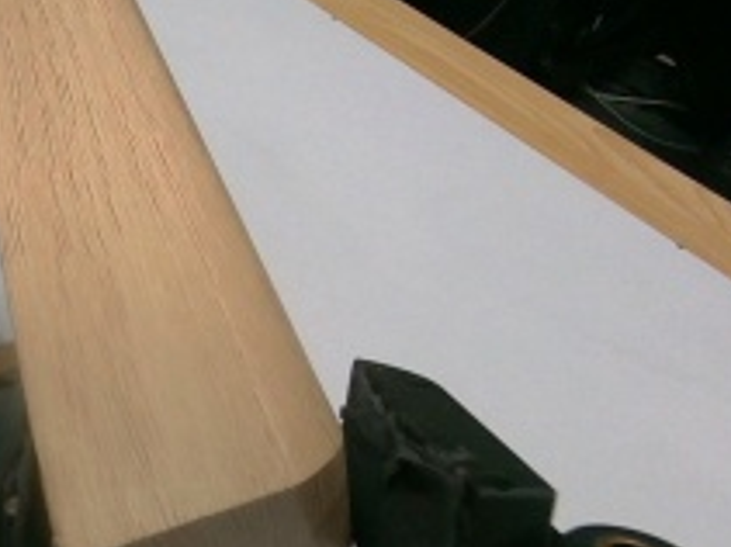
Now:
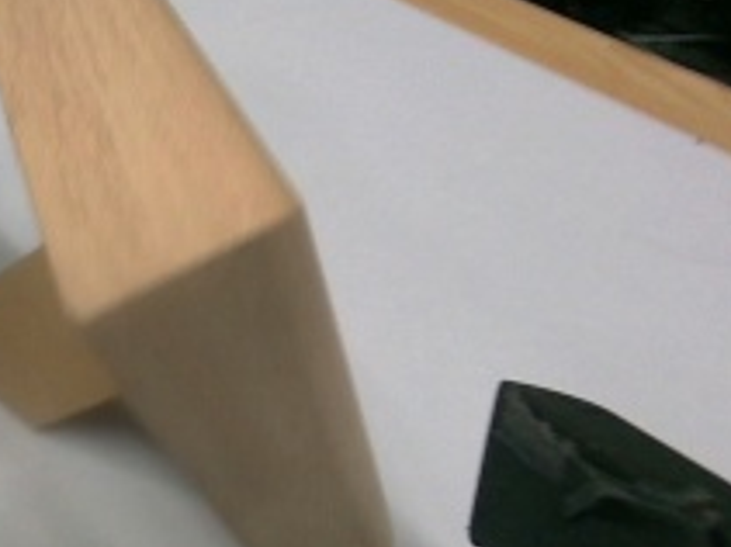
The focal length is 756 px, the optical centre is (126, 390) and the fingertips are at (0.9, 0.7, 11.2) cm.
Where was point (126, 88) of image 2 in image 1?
[142, 245]
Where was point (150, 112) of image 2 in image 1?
[171, 282]
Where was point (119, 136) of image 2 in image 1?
[131, 312]
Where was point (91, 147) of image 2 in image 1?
[97, 317]
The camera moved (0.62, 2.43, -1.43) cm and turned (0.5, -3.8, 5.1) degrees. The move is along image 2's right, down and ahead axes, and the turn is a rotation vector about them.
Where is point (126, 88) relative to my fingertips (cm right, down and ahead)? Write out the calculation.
Same point in image 1: (142, 245)
Lens distortion: small
Without the rotation = (142, 245) rotated by (-0.5, 3.8, -5.1) degrees = (179, 248)
Disparity in y = 248 − 88 = 160 px
Pixels from centre = 248 − 390 = -142 px
Depth = (focal length × move down − pixels from centre × move ahead) / disparity = (756 × 2.43 − (-142) × (-1.43)) / 160 = (1837.08 − 203.06) / 160 = 1634.02 / 160 = 10.2 cm
Right of the camera = (x − centre x) × depth / focal length = (126 − 126) × 10.2 / 756 = 0.0 cm
Down from the camera = (y − centre y) × depth / focal length = (88 − 390) × 10.2 / 756 = -4.1 cm
Offset = (right, down, depth) − fingertips = (0.0, -4.1, 10.2) − (0.9, 0.7, 11.2) = (-0.9, -4.8, -1.0) cm
Would closing now pinch that exact spot? no
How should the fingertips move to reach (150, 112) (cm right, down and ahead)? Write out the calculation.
Same point in image 1: (171, 282)
Lens distortion: small
Without the rotation = (171, 282) rotated by (-0.5, 3.8, -5.1) degrees = (212, 282)
Disparity in y = 282 − 112 = 170 px
Pixels from centre = 282 − 390 = -108 px
Depth = (focal length × move down − pixels from centre × move ahead) / disparity = (756 × 2.43 − (-108) × (-1.43)) / 170 = (1837.08 − 154.44) / 170 = 1682.64 / 170 = 9.9 cm
Right of the camera = (x − centre x) × depth / focal length = (150 − 126) × 9.9 / 756 = 0.3 cm
Down from the camera = (y − centre y) × depth / focal length = (112 − 390) × 9.9 / 756 = -3.6 cm
Offset = (right, down, depth) − fingertips = (0.3, -3.6, 9.9) − (0.9, 0.7, 11.2) = (-0.6, -4.3, -1.3) cm
Would closing now pinch that exact spot? no
